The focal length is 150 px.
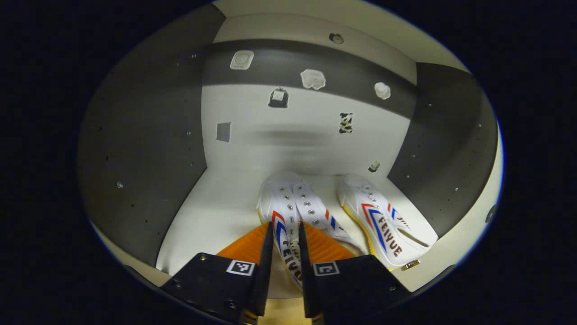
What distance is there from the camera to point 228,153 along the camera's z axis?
0.28 meters

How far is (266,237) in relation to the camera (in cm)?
11.3

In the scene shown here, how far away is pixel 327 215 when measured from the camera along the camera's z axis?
0.18 meters

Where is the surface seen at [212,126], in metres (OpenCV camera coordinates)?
(-0.146, -0.084, 0.243)

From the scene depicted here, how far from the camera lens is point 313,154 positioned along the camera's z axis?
298 mm

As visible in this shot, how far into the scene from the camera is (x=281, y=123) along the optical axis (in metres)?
0.26

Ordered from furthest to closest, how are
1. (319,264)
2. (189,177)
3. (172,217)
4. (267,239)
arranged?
(189,177) > (172,217) > (267,239) > (319,264)

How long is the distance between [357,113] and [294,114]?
127 mm

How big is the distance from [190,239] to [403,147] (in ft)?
1.62

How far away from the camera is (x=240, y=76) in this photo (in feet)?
0.64

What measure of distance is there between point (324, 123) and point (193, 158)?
26.3 centimetres

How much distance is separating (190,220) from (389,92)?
0.47 meters

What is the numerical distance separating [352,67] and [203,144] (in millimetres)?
346

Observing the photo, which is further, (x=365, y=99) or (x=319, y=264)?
(x=365, y=99)

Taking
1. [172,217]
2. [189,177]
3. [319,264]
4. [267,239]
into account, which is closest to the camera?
[319,264]

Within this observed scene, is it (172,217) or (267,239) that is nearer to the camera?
(267,239)

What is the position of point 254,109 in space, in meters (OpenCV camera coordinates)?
(-0.060, -0.112, 0.234)

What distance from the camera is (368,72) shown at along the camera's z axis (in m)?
0.19

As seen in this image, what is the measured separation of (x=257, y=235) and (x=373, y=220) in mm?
166

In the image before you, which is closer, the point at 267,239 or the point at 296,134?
the point at 267,239

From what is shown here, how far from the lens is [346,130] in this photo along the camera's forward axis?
270mm

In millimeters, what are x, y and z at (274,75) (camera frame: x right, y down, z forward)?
(-23, -171, 200)

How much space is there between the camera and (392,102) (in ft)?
0.76
